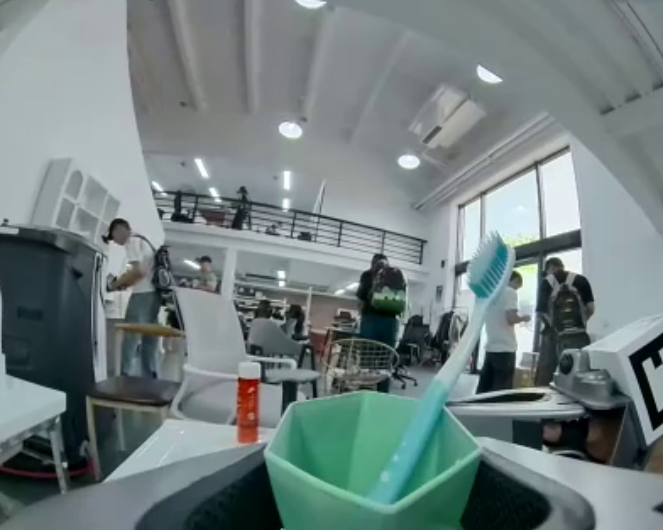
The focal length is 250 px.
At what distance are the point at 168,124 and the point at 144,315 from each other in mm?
5964

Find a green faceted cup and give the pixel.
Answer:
(369, 510)

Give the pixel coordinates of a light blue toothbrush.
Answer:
(443, 375)

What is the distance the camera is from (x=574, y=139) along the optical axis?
9.622 ft

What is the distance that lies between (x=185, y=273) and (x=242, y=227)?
180.1 centimetres

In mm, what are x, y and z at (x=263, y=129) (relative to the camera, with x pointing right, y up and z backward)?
(-1722, 3384, -6202)

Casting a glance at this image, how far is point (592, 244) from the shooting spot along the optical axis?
8.193ft

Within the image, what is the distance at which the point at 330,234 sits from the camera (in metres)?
6.60

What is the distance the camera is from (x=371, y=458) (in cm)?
9.9

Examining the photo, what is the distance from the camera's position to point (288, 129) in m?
5.39

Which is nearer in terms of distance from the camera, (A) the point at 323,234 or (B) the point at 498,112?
(B) the point at 498,112

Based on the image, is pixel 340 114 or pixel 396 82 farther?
pixel 340 114

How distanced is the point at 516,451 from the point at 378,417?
6.3 centimetres

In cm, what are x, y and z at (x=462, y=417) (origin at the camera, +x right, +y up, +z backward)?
(8.8, -10.1, -13.7)

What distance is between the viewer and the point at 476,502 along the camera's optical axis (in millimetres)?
59

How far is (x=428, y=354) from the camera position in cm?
510.3

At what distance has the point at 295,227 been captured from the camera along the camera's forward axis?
661.1 centimetres

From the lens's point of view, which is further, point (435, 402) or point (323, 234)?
point (323, 234)

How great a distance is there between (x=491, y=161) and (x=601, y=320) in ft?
12.51
